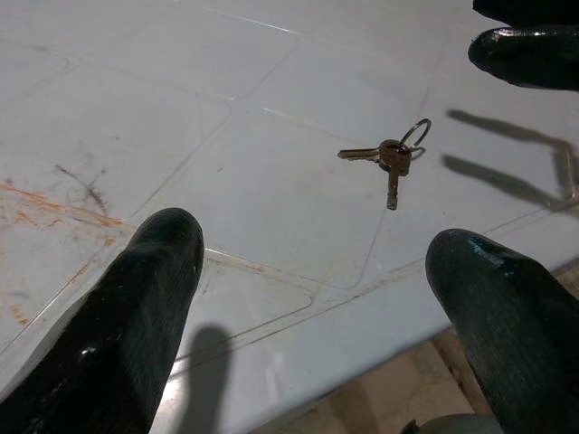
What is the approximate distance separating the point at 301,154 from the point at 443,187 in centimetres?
8.6

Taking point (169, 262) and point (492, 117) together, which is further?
point (492, 117)

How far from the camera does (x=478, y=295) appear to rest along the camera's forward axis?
80 millimetres

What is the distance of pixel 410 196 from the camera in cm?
20.7

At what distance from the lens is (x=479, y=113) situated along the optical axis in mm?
266

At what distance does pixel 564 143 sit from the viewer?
26.1cm

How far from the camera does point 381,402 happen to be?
84.2 centimetres

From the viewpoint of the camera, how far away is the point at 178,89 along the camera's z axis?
9.19 inches

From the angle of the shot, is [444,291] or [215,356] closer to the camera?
[444,291]

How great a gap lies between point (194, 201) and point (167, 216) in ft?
0.304

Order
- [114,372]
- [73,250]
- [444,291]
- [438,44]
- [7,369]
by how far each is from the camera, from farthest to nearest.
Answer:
[438,44] > [73,250] > [7,369] > [444,291] > [114,372]

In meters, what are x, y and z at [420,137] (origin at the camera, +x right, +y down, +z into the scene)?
(0.082, -0.052, 0.239)

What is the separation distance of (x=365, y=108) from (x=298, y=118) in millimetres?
51

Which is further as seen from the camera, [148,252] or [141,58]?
[141,58]

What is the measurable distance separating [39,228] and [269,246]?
103 millimetres

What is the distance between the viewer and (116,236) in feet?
0.542

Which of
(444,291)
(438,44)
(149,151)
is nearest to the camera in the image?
(444,291)

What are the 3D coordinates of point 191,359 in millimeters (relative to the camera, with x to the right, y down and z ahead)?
(-40, 55, 140)

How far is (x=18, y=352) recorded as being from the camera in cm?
13.2

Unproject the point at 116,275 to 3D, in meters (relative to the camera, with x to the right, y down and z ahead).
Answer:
(-0.033, 0.011, 0.068)

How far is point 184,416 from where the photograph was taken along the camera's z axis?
12.9cm

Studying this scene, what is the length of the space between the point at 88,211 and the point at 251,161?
85 millimetres
